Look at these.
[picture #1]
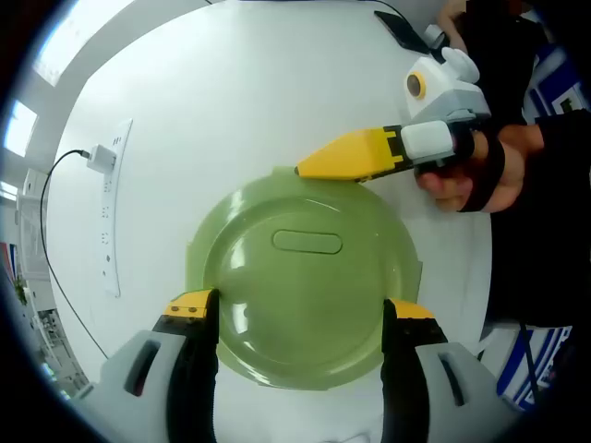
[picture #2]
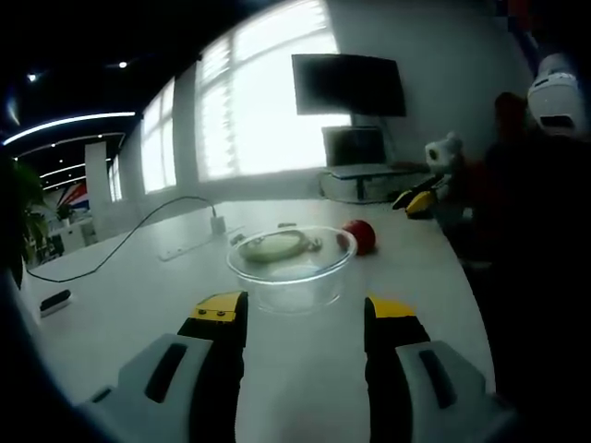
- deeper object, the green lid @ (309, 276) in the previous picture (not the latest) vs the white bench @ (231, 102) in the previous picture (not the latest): the white bench
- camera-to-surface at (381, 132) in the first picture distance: 10.0 centimeters
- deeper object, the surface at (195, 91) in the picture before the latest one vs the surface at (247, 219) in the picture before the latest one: the surface at (195, 91) in the picture before the latest one
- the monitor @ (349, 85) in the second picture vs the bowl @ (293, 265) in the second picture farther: the monitor
